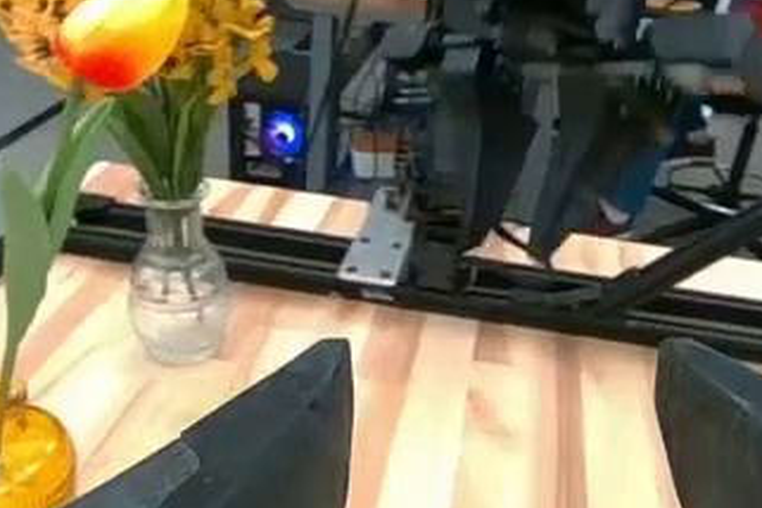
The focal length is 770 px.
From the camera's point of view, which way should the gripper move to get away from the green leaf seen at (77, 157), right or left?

right

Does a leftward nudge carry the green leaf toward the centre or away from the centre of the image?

away from the centre

